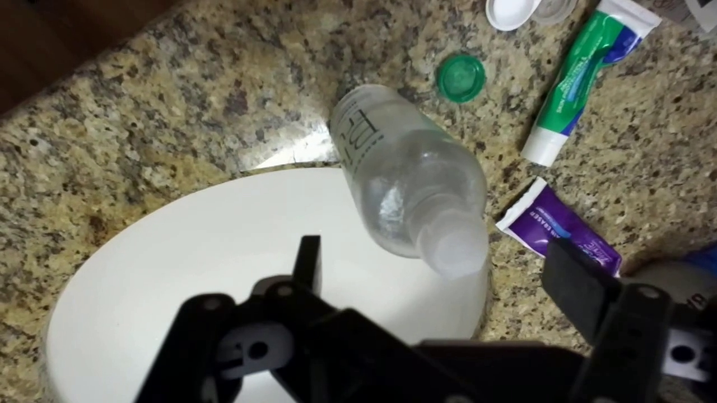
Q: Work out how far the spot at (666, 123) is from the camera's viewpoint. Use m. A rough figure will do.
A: Approximately 0.32 m.
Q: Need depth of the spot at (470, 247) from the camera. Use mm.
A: Approximately 141 mm.
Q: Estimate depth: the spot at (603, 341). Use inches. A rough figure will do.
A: Approximately 4 in.
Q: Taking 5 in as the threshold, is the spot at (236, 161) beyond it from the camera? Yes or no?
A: Yes.
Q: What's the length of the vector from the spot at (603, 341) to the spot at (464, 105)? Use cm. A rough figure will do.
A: Approximately 22 cm.
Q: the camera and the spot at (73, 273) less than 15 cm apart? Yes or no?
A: No.
